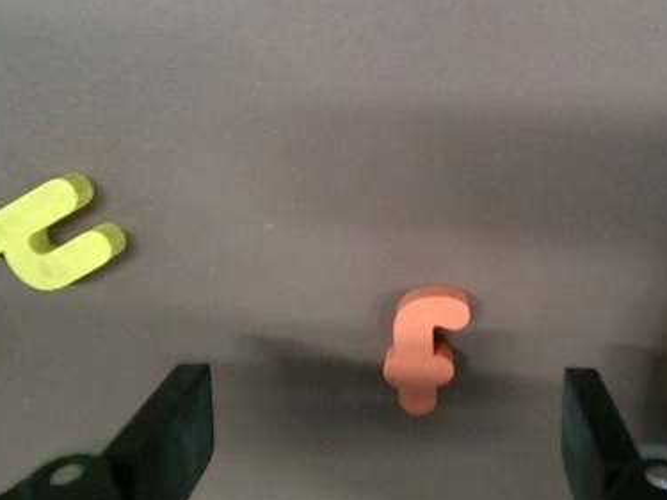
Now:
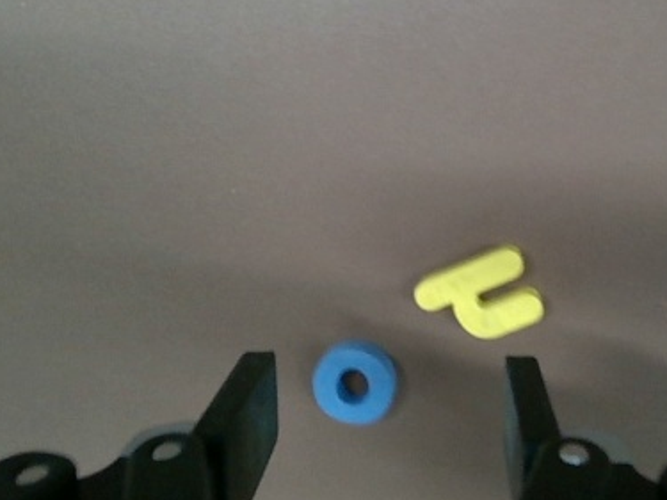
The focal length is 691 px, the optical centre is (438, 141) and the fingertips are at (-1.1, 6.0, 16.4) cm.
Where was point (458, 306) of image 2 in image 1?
[10, 256]
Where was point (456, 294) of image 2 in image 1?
[4, 240]
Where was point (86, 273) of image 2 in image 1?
out of view
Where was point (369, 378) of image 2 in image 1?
out of view
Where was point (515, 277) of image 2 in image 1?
[72, 213]
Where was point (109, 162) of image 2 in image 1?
out of view
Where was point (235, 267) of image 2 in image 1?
out of view
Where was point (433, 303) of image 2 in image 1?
out of view
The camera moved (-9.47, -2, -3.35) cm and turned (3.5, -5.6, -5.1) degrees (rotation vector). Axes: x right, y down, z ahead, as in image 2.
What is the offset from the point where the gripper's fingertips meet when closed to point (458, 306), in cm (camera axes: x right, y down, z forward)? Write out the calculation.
In image 1: (10, 256)
Lens distortion: small
With the camera's turn undone = (10, 256) rotated by (-3.5, 5.6, 5.1) degrees = (85, 258)
Shift in x = 85 - 458 = -373 px
Pixels from centre = 85 - 438 = -353 px
Depth = (focal length * move right - pixels from centre * move ahead) / shift = (691 * (-9.47) - (-353) * (-3.35)) / (-373) = (-6543.77 - 1182.55) / (-373) = -7726.32 / (-373) = 20.7 cm
Right of the camera = (x - centre x) * depth / focal length = (458 - 438) * 20.7 / 691 = 0.6 cm
Down from the camera = (y - centre y) * depth / focal length = (306 - 141) * 20.7 / 691 = 4.9 cm
Offset = (right, down, depth) - fingertips = (0.6, 4.9, 20.7) - (-1.1, 6.0, 16.4) = (1.7, -1.1, 4.3) cm
Would the fingertips close on that exact spot? no
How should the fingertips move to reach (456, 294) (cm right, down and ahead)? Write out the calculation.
In image 1: (4, 240)
Lens distortion: small
With the camera's turn undone = (4, 240) rotated by (-3.5, 5.6, 5.1) degrees = (81, 242)
Shift in x = 81 - 456 = -375 px
Pixels from centre = 81 - 438 = -357 px
Depth = (focal length * move right - pixels from centre * move ahead) / shift = (691 * (-9.47) - (-357) * (-3.35)) / (-375) = (-6543.77 - 1195.95) / (-375) = -7739.72 / (-375) = 20.6 cm
Right of the camera = (x - centre x) * depth / focal length = (456 - 438) * 20.6 / 691 = 0.5 cm
Down from the camera = (y - centre y) * depth / focal length = (294 - 141) * 20.6 / 691 = 4.6 cm
Offset = (right, down, depth) - fingertips = (0.5, 4.6, 20.6) - (-1.1, 6.0, 16.4) = (1.6, -1.4, 4.2) cm
Would the fingertips close on that exact spot? no
